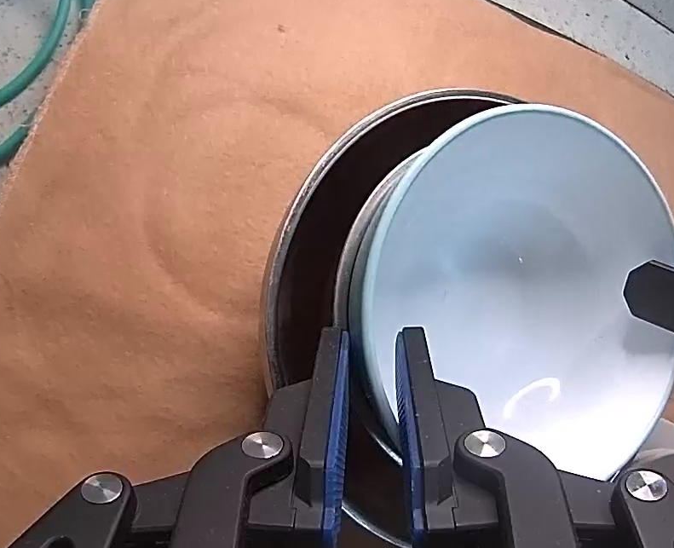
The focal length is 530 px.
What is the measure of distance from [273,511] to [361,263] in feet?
0.212

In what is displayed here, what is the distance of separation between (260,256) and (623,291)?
131mm

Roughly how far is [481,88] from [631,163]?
127mm

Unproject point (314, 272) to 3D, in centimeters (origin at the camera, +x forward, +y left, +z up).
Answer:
(13.5, 0.6, 0.0)

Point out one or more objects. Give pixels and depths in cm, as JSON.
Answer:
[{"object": "orange felt cloth", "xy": [179, 153], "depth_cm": 19.5}, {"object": "dark metal-rimmed pan", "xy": [328, 204], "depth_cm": 13.7}, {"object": "light blue bowl", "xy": [520, 273], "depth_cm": 16.1}]

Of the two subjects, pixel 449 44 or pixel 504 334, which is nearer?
pixel 504 334

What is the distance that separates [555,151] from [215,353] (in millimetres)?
134

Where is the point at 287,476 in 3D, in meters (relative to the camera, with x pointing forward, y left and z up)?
(0.082, 0.008, -0.034)

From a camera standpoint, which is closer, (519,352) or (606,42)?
(519,352)

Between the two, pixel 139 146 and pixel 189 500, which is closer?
pixel 189 500

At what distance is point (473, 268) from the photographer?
0.511 feet

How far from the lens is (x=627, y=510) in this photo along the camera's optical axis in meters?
0.063

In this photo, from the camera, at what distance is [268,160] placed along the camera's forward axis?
206 millimetres

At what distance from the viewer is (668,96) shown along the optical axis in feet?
1.009

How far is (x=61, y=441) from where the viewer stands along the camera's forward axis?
0.536 ft

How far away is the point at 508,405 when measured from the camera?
0.153 m

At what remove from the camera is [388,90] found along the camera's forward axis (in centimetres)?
23.1

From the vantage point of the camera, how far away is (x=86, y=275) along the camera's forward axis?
0.175 meters
